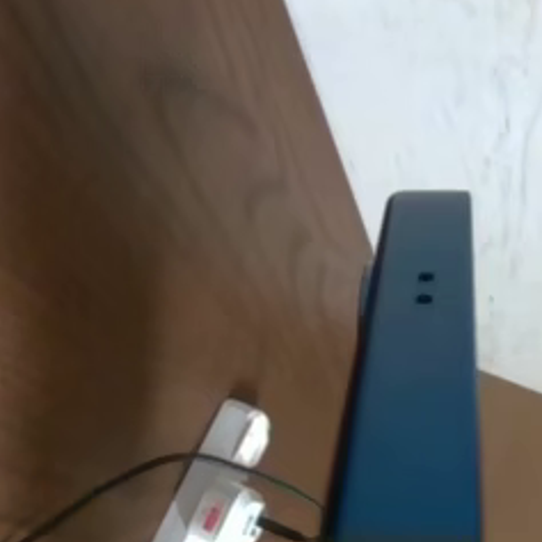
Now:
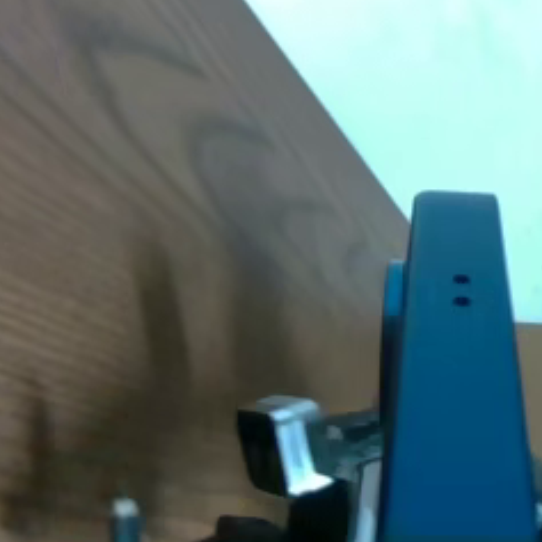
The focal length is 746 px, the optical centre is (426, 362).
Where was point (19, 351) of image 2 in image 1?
out of view
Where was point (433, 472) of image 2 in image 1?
on the gripper
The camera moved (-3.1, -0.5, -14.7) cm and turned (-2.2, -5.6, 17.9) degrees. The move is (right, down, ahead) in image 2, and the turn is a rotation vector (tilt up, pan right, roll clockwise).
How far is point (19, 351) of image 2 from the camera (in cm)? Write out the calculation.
Match in image 1: out of view, so can't triangulate
Estimated depth: about 31.2 cm
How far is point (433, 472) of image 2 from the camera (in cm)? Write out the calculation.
Match in image 1: it moves with the camera, so can't triangulate
Estimated depth: about 7.9 cm
